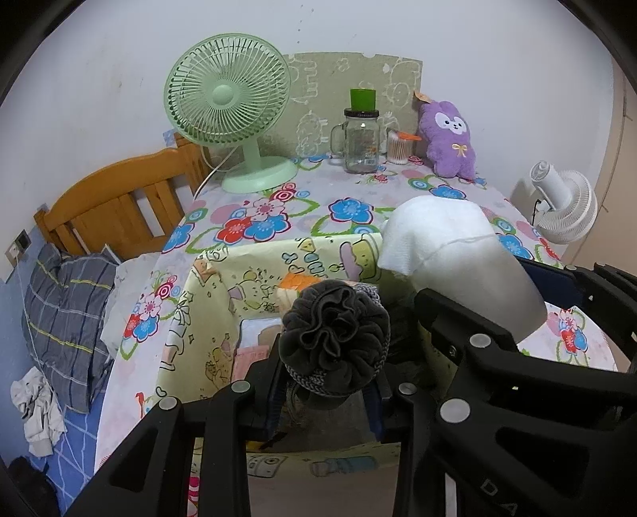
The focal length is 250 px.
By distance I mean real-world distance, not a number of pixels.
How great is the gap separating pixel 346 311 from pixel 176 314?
118mm

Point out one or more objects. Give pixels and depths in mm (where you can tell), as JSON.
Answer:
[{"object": "dark grey rolled sock", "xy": [335, 342], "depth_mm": 72}, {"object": "wooden headboard", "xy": [116, 199]}, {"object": "yellow cartoon-print fabric box", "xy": [199, 310], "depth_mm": 159}]

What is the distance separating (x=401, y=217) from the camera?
11.0cm

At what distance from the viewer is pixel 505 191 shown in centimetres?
64.9

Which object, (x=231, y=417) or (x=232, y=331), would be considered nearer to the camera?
(x=231, y=417)

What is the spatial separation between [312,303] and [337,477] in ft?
0.24

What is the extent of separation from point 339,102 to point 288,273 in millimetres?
514

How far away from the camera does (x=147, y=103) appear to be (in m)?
0.39

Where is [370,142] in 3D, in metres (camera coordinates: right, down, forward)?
(0.099, -0.273, 0.434)

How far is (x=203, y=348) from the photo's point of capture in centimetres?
15.2

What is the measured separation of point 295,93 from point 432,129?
33.4 centimetres

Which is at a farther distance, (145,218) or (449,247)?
(145,218)

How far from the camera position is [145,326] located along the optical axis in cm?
24.4

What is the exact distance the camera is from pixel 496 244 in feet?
0.32

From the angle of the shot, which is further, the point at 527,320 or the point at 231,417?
the point at 527,320

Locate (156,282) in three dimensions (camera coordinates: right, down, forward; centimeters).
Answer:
(-23.7, 0.7, 29.4)

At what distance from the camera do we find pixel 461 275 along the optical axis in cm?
9.1

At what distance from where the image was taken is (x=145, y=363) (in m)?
0.21
